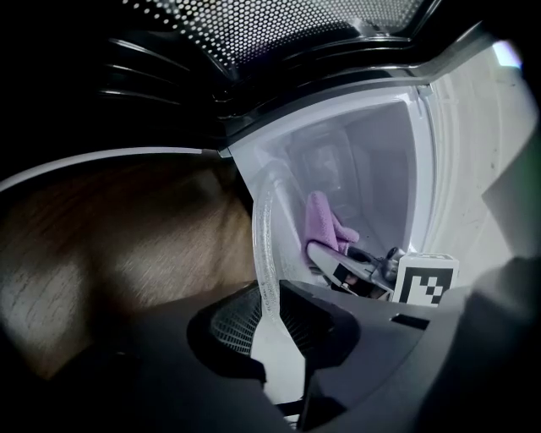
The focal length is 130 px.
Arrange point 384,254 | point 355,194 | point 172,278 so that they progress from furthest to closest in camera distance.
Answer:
point 355,194 > point 384,254 > point 172,278

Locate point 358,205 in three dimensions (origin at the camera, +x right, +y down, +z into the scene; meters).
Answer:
(0.284, -0.041, 0.363)

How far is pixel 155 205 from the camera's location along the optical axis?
0.074m

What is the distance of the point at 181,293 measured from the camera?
76 mm

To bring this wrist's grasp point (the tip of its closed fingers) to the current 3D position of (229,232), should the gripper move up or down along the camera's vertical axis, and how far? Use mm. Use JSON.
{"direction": "up", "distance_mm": 37}

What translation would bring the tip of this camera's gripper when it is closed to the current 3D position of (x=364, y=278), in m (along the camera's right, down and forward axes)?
(0.100, 0.015, 0.009)

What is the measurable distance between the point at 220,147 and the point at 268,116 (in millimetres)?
59

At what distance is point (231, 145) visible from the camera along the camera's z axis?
0.408 feet

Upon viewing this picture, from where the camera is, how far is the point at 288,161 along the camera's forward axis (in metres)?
0.345

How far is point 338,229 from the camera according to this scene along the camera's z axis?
173mm

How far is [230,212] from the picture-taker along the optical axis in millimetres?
152

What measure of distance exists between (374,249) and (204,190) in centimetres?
35.4

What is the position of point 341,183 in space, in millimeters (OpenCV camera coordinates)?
(221, -110, 358)

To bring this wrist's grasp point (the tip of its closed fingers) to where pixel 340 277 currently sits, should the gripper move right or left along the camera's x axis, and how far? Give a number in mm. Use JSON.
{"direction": "right", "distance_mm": 79}

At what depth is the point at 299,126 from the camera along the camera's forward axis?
0.111 m

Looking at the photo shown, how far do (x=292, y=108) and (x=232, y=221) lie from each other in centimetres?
13.4

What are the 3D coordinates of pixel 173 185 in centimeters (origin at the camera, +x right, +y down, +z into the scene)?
(-8.1, -2.8, 9.1)

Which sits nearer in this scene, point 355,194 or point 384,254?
point 384,254

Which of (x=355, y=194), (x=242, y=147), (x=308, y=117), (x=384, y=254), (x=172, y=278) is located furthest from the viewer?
(x=355, y=194)

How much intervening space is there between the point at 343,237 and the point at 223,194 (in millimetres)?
175

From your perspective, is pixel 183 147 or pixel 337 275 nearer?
pixel 183 147

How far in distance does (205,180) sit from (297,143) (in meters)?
0.302

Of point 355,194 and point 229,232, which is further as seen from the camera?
point 355,194

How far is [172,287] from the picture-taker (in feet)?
0.236

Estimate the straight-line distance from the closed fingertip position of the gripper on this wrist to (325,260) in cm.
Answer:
8.1

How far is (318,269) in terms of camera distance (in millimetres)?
182

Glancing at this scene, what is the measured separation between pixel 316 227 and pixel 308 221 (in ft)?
0.052
